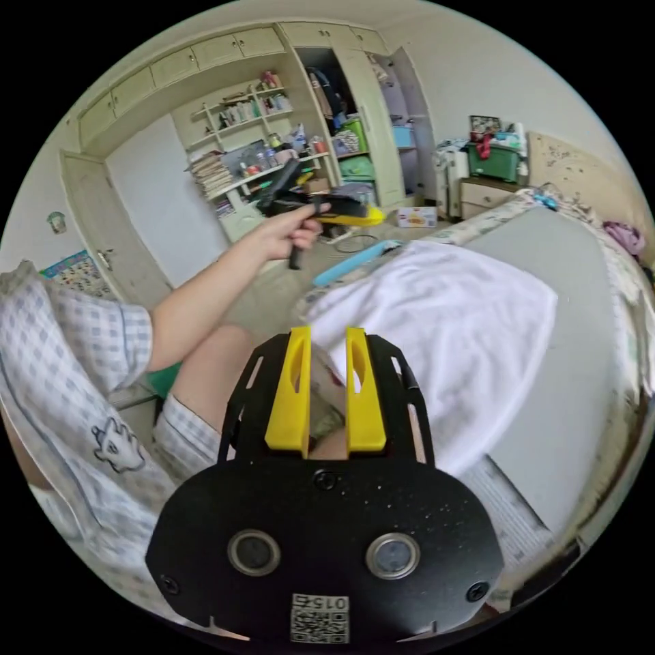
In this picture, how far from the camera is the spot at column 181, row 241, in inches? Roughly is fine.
72 inches.
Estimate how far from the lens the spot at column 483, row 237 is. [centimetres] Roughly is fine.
41 centimetres.
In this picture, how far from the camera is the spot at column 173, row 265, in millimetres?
1937 millimetres.
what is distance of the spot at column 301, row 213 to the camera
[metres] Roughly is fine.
0.27 metres.
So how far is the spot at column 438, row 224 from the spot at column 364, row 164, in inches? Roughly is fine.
43 inches.
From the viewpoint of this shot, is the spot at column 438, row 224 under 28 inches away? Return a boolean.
False
